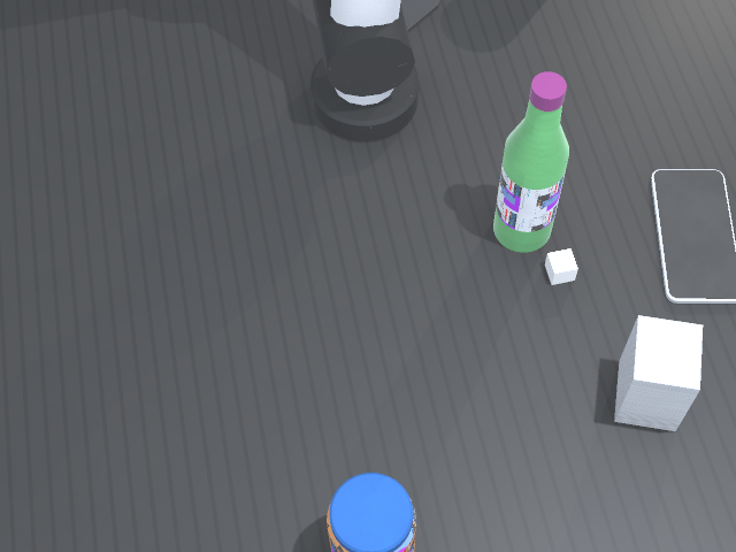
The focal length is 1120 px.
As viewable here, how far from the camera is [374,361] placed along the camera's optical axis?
1.09 meters

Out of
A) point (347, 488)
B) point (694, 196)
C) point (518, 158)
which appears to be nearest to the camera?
point (347, 488)

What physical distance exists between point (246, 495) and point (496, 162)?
44.4 centimetres

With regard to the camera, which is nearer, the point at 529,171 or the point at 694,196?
the point at 529,171

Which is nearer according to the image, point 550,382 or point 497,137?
point 550,382

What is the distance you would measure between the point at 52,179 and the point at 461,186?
0.44 m

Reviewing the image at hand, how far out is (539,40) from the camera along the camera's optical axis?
1285 mm

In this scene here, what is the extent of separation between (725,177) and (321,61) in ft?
1.48

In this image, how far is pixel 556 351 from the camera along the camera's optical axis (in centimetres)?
109.2

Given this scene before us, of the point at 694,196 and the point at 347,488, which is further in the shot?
the point at 694,196

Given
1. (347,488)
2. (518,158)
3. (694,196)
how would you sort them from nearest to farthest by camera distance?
(347,488), (518,158), (694,196)

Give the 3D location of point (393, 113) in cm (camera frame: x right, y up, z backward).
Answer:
(2.8, 17.4, -119.4)

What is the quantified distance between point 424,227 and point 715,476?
376 mm

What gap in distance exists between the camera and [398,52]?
1.11m

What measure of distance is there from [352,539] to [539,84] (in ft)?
1.36

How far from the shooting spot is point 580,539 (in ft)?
3.28

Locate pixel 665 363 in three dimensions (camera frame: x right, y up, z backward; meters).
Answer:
(0.259, -0.077, -0.975)

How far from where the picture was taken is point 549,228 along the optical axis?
3.694 feet

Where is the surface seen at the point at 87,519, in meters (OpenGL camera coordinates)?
(-0.255, -0.221, -1.019)

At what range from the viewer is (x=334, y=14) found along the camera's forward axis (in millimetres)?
1108

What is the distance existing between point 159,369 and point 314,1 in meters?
0.41

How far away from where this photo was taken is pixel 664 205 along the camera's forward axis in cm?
116.2

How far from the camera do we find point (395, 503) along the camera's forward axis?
915 millimetres
